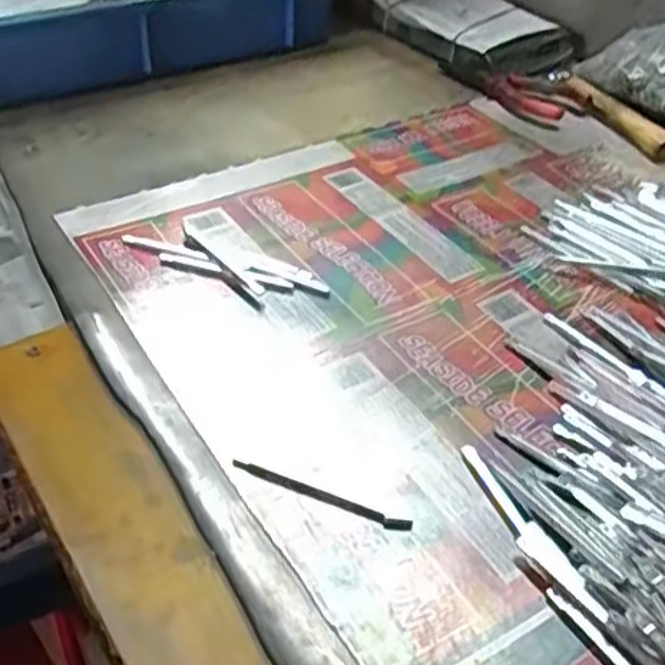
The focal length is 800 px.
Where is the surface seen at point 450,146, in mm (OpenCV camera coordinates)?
(95, -149, 641)

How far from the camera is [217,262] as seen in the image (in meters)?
0.510

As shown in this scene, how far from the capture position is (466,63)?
0.735 metres

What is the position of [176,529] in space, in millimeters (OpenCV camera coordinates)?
(-69, 88, 356)

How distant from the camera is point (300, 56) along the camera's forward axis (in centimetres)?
76.4

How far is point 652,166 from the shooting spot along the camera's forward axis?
2.029 ft

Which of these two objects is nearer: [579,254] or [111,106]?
[579,254]

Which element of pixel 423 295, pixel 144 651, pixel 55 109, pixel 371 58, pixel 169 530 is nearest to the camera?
pixel 144 651

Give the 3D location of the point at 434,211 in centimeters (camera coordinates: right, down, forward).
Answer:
(7.3, -8.6, 56.6)

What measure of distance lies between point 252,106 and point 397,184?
176mm

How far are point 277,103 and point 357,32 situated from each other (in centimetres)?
18.4

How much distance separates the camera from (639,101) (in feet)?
2.144

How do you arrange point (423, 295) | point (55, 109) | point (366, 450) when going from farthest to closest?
point (55, 109) > point (423, 295) > point (366, 450)

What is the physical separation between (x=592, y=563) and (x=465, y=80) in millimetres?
510

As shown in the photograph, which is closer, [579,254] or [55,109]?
[579,254]

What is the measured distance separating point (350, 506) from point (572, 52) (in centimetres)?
55.8

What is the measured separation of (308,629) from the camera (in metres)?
0.317

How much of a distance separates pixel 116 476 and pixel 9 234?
235 millimetres

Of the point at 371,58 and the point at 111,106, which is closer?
the point at 111,106

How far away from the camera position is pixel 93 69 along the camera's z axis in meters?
0.699

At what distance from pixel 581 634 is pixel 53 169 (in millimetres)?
479

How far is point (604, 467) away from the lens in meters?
0.382

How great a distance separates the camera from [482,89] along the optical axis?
2.333ft
